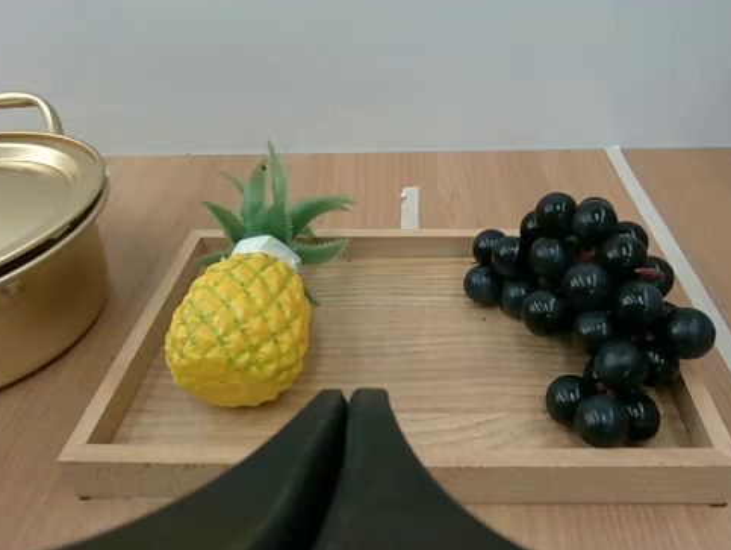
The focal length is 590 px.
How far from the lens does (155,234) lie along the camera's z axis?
406 mm

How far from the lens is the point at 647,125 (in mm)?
447

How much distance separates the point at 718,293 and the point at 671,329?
0.119m

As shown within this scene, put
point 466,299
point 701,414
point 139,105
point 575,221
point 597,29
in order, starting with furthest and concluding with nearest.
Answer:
point 139,105 > point 597,29 > point 466,299 > point 575,221 > point 701,414

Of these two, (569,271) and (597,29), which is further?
(597,29)

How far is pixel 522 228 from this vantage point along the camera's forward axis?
0.292 m

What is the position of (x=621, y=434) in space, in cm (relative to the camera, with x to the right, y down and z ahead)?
(9.7, 6.0, 21.5)

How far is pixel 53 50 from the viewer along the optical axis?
0.456 meters

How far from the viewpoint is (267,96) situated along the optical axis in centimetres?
46.2

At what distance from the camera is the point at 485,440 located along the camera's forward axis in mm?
246

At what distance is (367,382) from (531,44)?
289 mm

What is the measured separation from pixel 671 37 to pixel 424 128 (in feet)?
0.639

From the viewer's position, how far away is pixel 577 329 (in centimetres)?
24.5

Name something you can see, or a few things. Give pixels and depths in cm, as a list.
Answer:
- wooden tray (492, 482): 22.2 cm
- yellow toy pineapple (244, 314): 23.7 cm

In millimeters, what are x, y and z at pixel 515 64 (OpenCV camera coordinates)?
(113, -158, 428)

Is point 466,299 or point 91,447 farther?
point 466,299

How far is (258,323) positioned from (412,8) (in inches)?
11.09

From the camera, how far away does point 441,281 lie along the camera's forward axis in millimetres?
330
